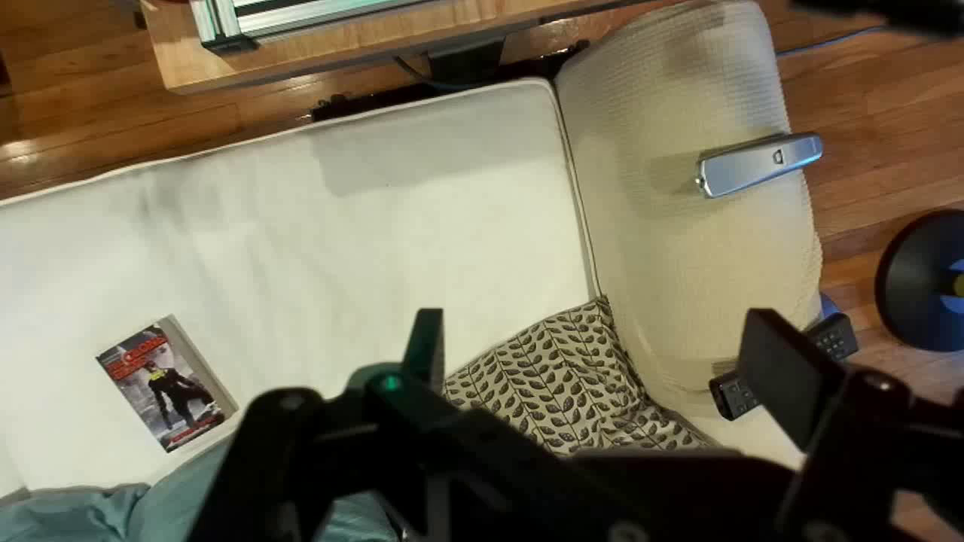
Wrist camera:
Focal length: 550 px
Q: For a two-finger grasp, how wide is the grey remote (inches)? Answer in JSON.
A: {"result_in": 1.9}
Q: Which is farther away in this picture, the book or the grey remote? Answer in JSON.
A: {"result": "book"}
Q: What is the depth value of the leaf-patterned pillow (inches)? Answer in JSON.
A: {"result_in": 29.9}
